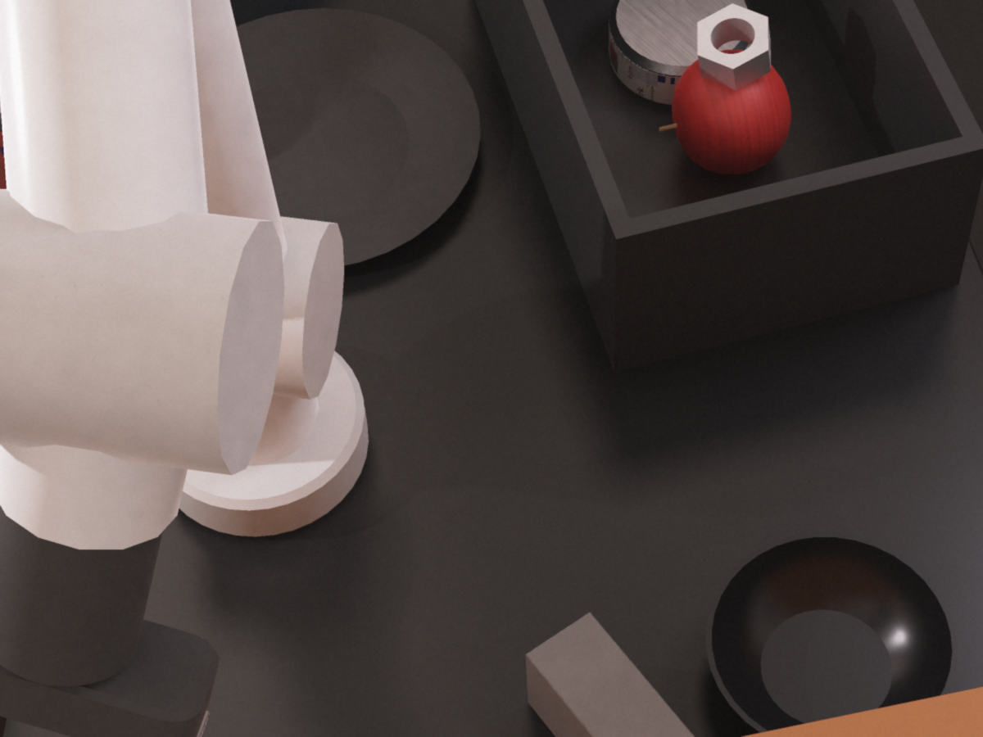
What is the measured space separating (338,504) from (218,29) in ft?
1.197

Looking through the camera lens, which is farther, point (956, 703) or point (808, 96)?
point (808, 96)

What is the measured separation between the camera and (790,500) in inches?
47.93

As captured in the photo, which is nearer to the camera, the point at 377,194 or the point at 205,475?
the point at 205,475

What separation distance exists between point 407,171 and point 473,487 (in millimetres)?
213

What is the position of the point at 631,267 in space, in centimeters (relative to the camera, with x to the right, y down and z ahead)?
(7.1, -5.2, 119.0)

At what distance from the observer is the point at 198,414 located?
748mm

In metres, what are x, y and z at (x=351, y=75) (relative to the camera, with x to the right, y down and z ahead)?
(-0.083, -0.174, 1.386)

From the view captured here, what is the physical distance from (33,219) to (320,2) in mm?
686

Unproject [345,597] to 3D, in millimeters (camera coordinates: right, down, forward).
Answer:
(-75, 118, 1195)

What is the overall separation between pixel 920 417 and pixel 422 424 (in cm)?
26.7

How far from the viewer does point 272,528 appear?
120.7 cm

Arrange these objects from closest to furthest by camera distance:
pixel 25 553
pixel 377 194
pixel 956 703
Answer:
1. pixel 25 553
2. pixel 956 703
3. pixel 377 194

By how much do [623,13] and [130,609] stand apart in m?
0.635

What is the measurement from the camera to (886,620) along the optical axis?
3.829 feet

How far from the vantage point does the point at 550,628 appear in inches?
46.49

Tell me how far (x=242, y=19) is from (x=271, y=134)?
0.098 metres

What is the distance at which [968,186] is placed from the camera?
3.985 ft

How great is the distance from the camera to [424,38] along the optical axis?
1.386m

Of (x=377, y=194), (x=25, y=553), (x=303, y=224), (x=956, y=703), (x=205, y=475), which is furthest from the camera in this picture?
(x=377, y=194)

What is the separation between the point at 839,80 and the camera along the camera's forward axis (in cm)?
137.2

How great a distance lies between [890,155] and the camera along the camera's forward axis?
1190 millimetres
